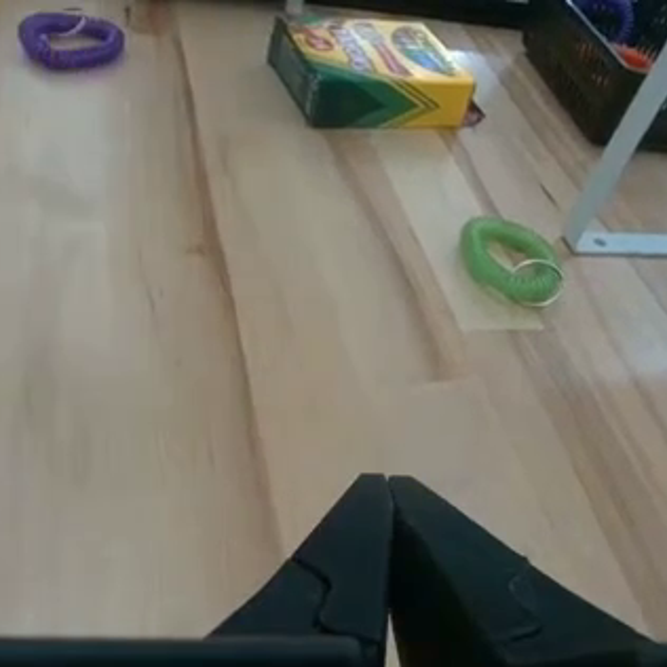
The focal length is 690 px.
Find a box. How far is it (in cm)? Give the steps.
Position in the image: (368, 72)
Opposite edges: (277, 72), (467, 72)
Span in the image = 467 − 277 = 190 px
Actual span ≈ 10.6 cm
Depth = focal length × actual span ÷ span in the image = 690 × 10.6 ÷ 190 = 38.5 cm
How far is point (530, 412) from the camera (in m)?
0.265
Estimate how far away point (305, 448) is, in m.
0.232
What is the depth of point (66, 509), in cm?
20.1
